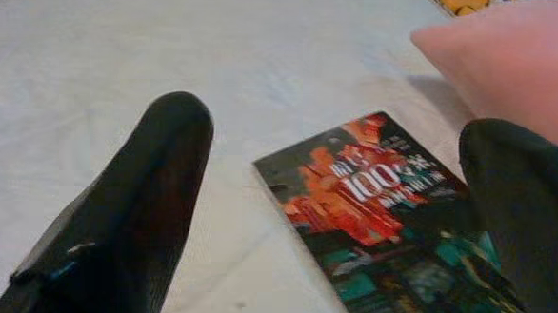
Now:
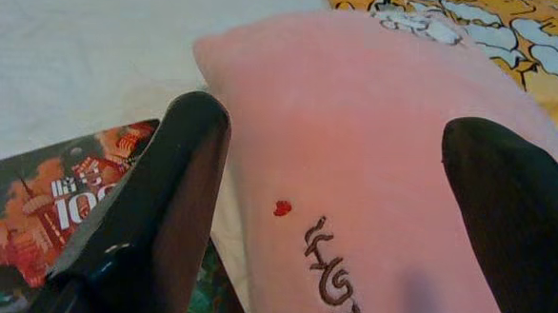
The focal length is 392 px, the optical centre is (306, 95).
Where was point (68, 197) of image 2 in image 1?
[349, 176]
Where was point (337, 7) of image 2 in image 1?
[457, 12]
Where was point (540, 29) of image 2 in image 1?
out of view
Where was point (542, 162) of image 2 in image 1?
on the gripper
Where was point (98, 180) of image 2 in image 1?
[365, 162]
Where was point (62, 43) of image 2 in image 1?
[248, 61]
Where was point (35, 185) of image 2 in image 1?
[319, 169]
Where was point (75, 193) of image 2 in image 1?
[353, 173]
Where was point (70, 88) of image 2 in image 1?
[281, 95]
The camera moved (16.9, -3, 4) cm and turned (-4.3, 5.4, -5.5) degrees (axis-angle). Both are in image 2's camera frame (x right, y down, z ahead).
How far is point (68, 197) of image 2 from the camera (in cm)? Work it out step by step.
In image 1: (349, 176)
Lens distortion: small
Without the rotation = (349, 176) rotated by (4.3, -5.4, 5.5) degrees = (305, 147)
Disparity in x = 305 − 68 = 237 px
Pixels from centre = 305 − 306 = -1 px
Depth = (focal length × move right − pixels from centre × move ahead) / disparity = (392 × 16.9 − (-1) × 4) / 237 = (6624.8 − (-4)) / 237 = 6628.8 / 237 = 28.0 cm
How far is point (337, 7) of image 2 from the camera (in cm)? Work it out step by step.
In image 1: (457, 12)
Lens distortion: small
Without the rotation = (457, 12) rotated by (4.3, -5.4, 5.5) degrees = (427, -3)
Disparity in x = 427 − 337 = 90 px
Pixels from centre = 427 − 306 = 121 px
Depth = (focal length × move right − pixels from centre × move ahead) / disparity = (392 × 16.9 − 121 × 4) / 90 = (6624.8 − 484) / 90 = 6140.8 / 90 = 68.2 cm
